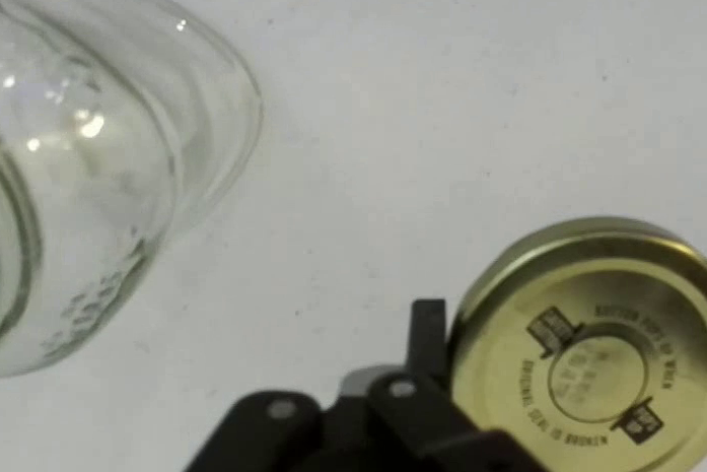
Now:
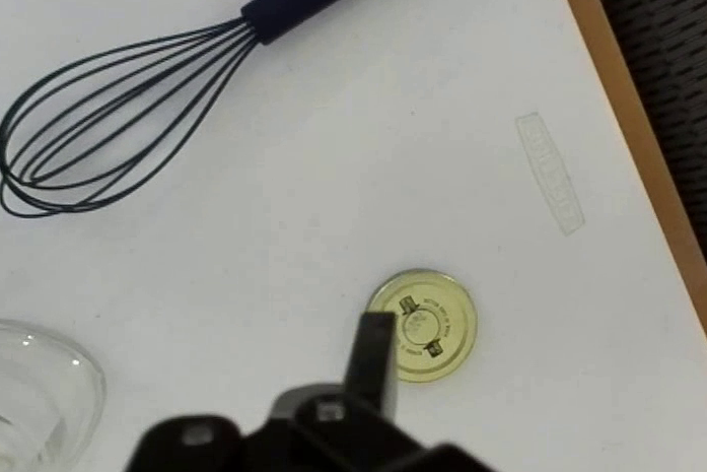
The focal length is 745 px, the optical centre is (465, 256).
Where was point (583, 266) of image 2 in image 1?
out of view
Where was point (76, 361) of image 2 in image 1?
[233, 71]
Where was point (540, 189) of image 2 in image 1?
out of view
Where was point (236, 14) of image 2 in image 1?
out of view
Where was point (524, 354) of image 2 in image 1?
out of view
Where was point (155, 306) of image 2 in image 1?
[350, 25]
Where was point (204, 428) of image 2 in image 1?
on the gripper
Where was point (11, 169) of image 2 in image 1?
out of view
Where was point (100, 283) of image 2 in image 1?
out of view
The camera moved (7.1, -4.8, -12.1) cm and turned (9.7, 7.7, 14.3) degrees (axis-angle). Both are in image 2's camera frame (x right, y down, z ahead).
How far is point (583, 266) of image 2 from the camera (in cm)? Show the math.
Same point in image 1: out of view, so can't triangulate
Estimated depth ≈ 45.8 cm
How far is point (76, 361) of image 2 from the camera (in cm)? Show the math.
Same point in image 1: (233, 71)
Lens distortion: small
Without the rotation = (233, 71) rotated by (-9.7, -7.7, -14.3) degrees = (100, 270)
Parallax in y = 270 − 361 = -91 px
Pixels from centre = 270 − 256 = 14 px
Depth = (focal length × move down − pixels from centre × move ahead) ÷ parallax = (745 × (-4.8) − 14 × (-12.1)) ÷ (-91) = (-3576 − (-169.4)) ÷ (-91) = -3406.6 ÷ (-91) = 37.4 cm
